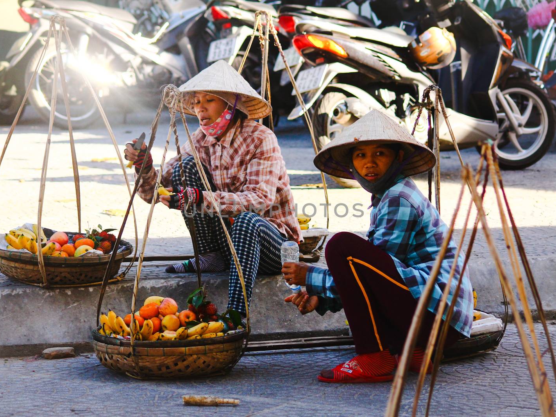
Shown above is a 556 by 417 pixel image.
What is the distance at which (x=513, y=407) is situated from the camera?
416 cm

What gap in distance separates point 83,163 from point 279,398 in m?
8.09

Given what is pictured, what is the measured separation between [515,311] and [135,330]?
207cm

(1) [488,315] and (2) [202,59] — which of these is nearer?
(1) [488,315]

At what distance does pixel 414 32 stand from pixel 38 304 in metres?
7.27

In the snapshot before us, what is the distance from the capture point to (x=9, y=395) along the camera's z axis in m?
4.38

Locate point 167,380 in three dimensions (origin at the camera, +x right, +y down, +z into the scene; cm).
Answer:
(-37, 57, 469)

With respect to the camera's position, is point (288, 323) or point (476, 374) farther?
point (288, 323)

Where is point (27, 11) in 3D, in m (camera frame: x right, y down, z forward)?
(-2.49, -1.96, 13.95)

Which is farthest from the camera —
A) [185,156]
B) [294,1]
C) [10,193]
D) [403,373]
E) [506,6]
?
[506,6]

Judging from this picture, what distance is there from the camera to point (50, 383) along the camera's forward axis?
4.64m

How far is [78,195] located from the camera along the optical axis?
20.1 feet

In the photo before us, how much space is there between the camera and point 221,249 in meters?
6.10

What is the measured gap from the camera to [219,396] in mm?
4406

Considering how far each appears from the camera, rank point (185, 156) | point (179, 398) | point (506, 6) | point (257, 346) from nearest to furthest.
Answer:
point (179, 398), point (257, 346), point (185, 156), point (506, 6)

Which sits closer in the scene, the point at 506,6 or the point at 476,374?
the point at 476,374

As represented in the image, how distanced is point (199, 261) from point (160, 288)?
20 centimetres

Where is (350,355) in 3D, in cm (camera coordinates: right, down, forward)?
(28, 56, 535)

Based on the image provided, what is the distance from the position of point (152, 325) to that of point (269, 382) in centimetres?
43

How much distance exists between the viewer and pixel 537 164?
12752 mm

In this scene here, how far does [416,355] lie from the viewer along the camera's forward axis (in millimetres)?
4748

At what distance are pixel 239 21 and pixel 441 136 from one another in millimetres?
3027

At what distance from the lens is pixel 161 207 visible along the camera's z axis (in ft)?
30.8
